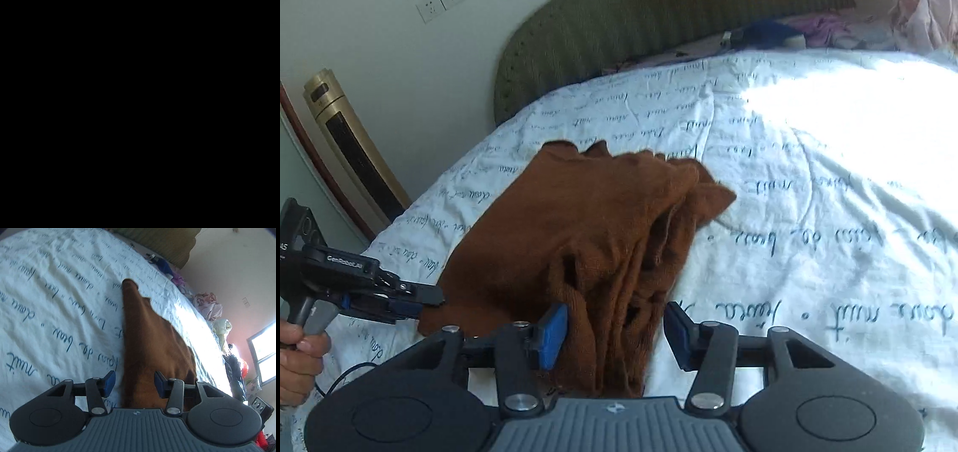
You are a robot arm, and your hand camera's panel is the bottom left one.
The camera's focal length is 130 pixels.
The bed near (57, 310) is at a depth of 17 cm.
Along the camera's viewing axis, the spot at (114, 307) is 26 cm out.
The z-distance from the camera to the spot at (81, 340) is 18 cm.
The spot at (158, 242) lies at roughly 103 cm from the camera.
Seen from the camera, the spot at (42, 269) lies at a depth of 16 cm.
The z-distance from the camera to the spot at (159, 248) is 115 cm.
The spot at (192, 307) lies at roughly 70 cm from the camera.
